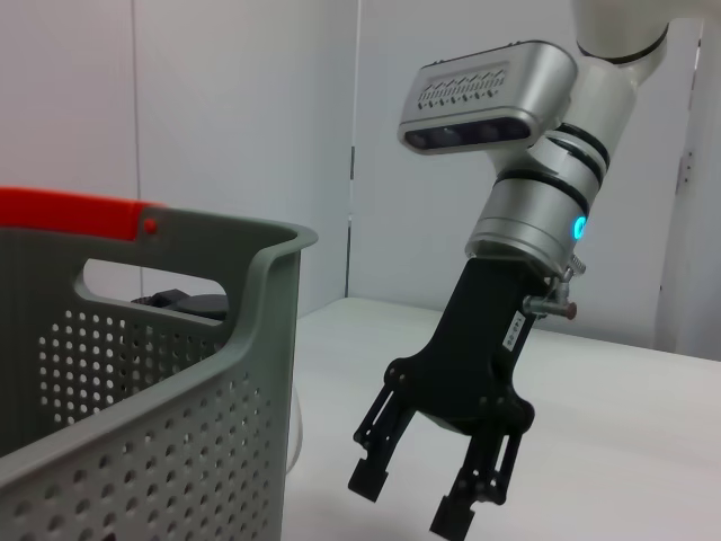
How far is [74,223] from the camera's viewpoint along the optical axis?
415 millimetres

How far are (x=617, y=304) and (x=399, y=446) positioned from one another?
0.417 m

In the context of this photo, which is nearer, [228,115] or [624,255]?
[228,115]

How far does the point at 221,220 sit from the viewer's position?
0.373m

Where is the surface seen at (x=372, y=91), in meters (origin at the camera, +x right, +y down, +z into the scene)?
(0.025, -0.235, 0.881)

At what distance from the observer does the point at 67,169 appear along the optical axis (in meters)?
0.499

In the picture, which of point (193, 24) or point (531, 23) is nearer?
point (193, 24)

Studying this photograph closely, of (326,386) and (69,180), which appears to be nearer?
(69,180)

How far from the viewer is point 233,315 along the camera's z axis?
1.237ft

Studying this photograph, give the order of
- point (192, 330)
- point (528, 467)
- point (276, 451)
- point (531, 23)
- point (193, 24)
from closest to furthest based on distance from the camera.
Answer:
point (276, 451) → point (192, 330) → point (528, 467) → point (193, 24) → point (531, 23)

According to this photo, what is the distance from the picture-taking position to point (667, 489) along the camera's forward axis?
47.7cm

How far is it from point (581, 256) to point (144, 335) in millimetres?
577

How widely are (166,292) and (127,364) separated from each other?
0.245 feet

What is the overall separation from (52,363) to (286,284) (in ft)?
0.698

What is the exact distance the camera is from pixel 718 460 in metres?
0.520

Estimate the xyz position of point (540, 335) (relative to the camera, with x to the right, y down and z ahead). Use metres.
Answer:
(0.217, 0.070, 0.798)

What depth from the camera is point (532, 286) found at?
36.7 centimetres

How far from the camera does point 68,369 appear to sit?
43.4 cm

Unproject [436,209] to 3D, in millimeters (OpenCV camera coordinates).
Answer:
(107, -85, 876)

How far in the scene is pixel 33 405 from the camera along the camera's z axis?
1.459 feet

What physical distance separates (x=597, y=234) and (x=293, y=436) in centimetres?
49.1

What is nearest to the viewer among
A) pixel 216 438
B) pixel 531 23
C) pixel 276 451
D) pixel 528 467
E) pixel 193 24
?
pixel 216 438

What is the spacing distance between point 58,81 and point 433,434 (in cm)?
37.9
